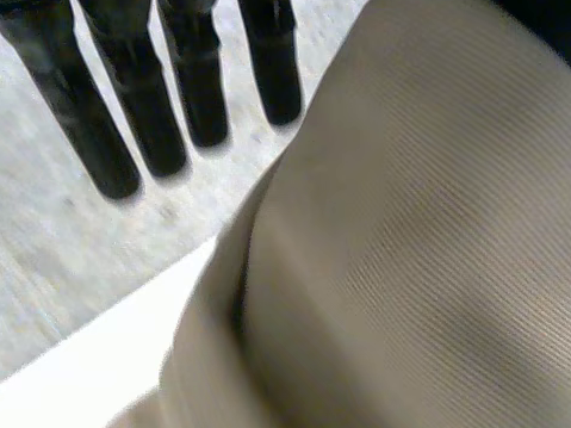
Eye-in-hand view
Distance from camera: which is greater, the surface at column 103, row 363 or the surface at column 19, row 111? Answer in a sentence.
Looking at the surface at column 103, row 363 and the surface at column 19, row 111, the one further back is the surface at column 19, row 111.
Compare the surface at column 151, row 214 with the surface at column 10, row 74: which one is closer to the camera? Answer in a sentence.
In this photo, of the surface at column 151, row 214 and the surface at column 10, row 74, the one closer to the camera is the surface at column 10, row 74.
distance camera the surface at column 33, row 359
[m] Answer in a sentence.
From the viewpoint of this photo, the surface at column 33, row 359 is 0.556 meters away.
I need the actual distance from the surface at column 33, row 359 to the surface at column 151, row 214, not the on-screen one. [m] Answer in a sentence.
The actual distance between the surface at column 33, row 359 and the surface at column 151, row 214 is close to 0.240 meters.
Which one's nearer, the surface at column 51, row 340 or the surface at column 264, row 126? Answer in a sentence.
Of the surface at column 264, row 126 and the surface at column 51, row 340, the one nearer the lens is the surface at column 51, row 340.
